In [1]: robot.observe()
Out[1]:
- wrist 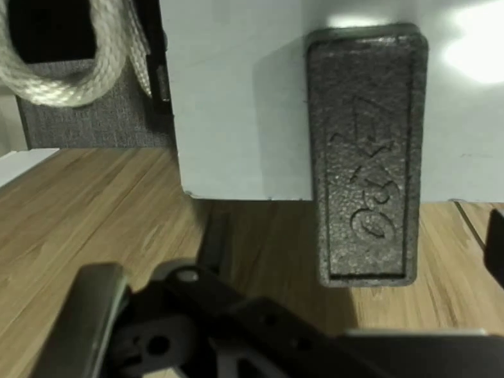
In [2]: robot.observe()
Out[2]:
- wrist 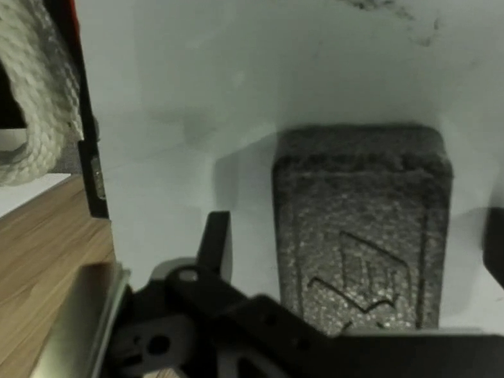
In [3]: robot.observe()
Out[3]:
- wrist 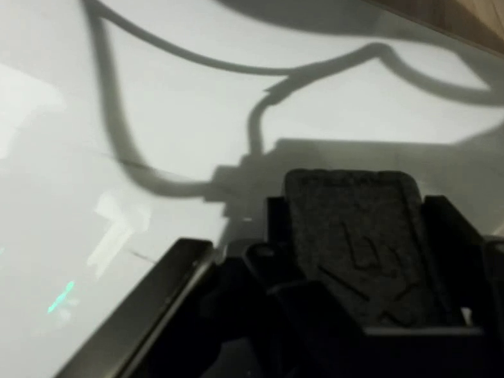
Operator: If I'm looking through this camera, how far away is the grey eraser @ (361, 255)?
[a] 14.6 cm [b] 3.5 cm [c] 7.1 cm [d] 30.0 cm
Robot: [a]
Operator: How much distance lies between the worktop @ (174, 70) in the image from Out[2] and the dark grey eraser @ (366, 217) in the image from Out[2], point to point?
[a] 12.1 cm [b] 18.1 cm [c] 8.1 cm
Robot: [c]
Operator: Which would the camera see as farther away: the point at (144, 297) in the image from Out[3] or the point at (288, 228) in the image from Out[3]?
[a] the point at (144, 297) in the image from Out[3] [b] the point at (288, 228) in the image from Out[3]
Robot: [b]
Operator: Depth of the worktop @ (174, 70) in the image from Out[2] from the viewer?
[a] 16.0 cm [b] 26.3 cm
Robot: [a]
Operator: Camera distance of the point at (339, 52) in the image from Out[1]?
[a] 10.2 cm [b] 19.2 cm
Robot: [b]
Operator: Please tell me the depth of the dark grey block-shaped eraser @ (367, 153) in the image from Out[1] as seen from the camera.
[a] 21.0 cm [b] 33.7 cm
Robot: [a]
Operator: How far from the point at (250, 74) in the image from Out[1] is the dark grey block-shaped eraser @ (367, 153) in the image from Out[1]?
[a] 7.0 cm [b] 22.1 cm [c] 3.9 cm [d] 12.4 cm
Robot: [a]
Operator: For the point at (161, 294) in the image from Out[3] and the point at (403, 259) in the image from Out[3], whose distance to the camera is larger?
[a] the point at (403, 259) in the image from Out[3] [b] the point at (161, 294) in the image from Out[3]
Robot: [a]
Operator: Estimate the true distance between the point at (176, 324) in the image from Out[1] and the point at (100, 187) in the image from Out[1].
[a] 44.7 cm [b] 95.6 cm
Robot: [b]
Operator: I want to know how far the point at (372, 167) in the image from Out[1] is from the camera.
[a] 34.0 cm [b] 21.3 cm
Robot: [b]
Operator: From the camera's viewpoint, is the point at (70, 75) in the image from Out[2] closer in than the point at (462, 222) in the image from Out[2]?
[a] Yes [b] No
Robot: [b]
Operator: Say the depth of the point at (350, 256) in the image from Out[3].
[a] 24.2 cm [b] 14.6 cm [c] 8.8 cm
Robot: [b]
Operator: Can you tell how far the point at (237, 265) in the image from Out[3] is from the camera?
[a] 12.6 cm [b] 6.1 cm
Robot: [a]
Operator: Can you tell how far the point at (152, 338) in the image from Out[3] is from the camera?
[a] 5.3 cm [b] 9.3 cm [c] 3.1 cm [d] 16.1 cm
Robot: [b]
